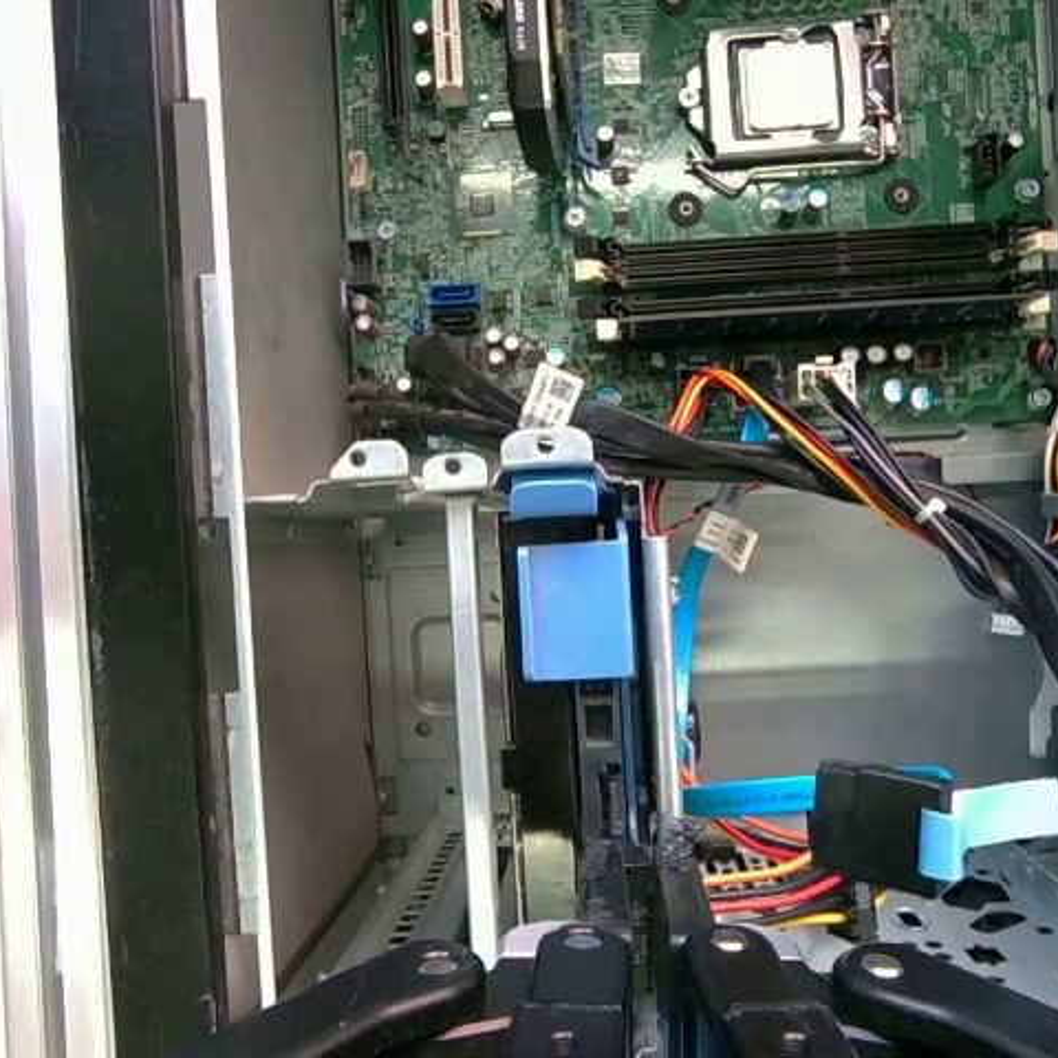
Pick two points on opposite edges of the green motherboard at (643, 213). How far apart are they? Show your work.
Physical size ~ 24.4 cm
Edge pixels: (344, 213), (1043, 213)
Apparent size = 1043 - 344 = 699 px
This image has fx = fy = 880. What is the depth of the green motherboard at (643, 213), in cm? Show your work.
Distance from the camera = focal length * physical size / apparent size = 880 * 24.4 / 699 = 30.7 cm
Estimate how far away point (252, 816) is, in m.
0.158
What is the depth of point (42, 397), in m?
0.331
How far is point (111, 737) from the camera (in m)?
0.152
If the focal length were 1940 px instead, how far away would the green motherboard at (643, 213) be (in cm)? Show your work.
Distance from the camera = focal length * physical size / apparent size = 1940 * 24.4 / 699 = 67.7 cm
